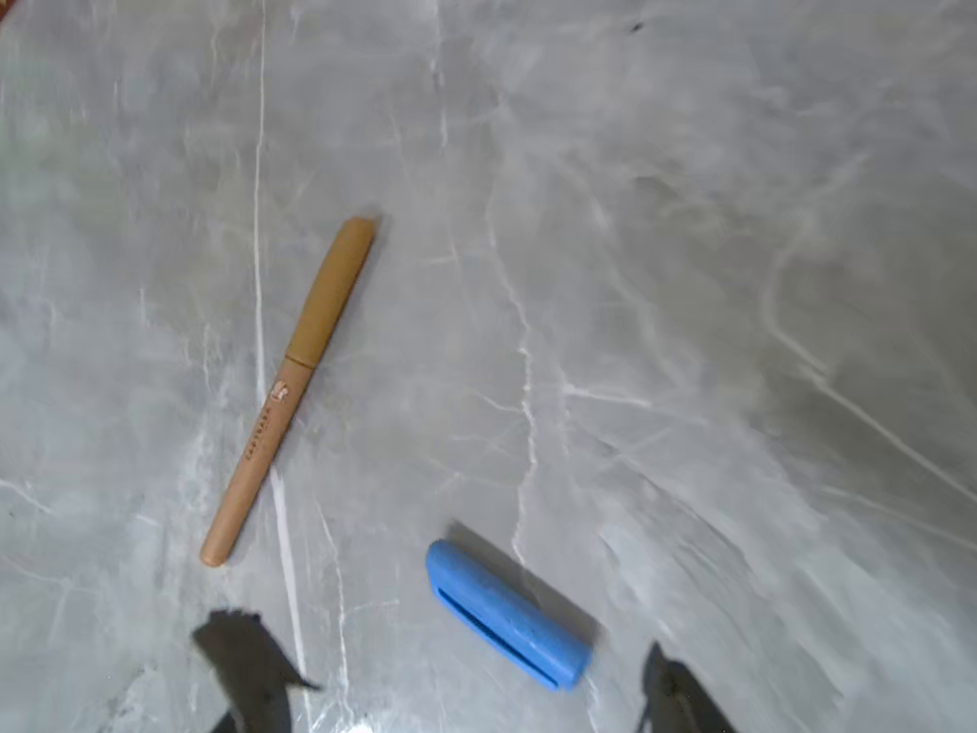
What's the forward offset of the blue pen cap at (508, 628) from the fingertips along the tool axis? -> 8.1 centimeters.
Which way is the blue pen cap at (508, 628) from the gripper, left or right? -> Right.
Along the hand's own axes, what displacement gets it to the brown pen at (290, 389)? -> 6.4 centimeters left, then 5.2 centimeters down, then 16.0 centimeters forward.
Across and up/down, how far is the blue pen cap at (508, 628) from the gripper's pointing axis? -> 1.6 centimeters right, then 8.2 centimeters down.
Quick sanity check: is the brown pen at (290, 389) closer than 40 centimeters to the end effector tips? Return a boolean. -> True
